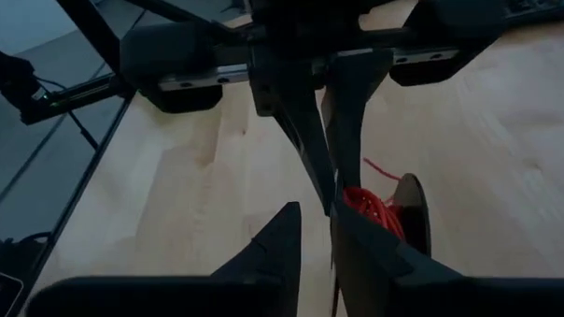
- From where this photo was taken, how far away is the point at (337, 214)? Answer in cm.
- Roughly 9.3 centimeters.
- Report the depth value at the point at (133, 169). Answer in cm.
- Roughly 42.4 centimeters.
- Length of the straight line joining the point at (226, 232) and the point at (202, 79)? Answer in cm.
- Roughly 18.0 centimeters.
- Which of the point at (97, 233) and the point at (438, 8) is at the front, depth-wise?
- The point at (438, 8).
